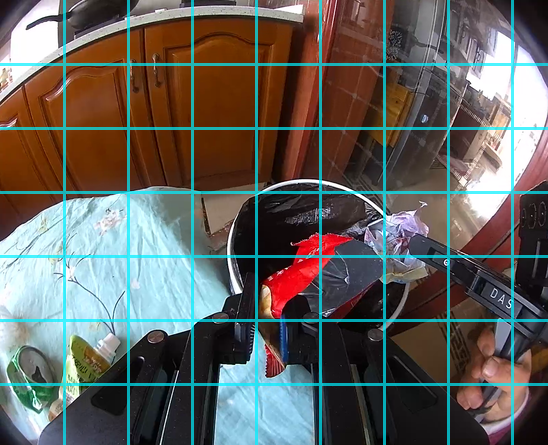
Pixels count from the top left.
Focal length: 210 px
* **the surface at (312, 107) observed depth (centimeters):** 59.2
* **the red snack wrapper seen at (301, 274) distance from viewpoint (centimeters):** 10.1
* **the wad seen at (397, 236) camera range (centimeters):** 13.3
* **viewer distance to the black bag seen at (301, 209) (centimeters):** 25.7
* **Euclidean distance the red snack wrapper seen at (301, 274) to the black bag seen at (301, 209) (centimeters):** 16.5
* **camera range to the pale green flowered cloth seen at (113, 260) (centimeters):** 20.1
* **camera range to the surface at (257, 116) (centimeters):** 69.2
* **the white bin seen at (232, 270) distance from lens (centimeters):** 17.9
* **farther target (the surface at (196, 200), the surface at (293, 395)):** surface at (196, 200)
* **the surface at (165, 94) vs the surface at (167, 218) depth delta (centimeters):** 26.0
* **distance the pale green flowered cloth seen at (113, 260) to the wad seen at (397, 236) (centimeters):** 28.5
